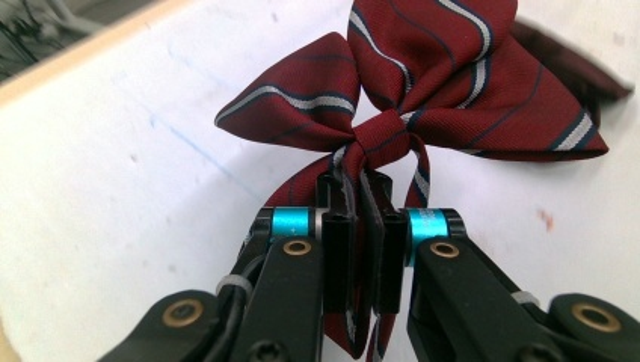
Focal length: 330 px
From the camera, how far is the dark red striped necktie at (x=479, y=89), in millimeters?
About 100 mm.
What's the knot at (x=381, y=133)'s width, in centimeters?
That'd be about 1.4 cm.
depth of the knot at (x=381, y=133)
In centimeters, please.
Close to 9.4 cm.
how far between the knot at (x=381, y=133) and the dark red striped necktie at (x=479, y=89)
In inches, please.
approx 1.4 in
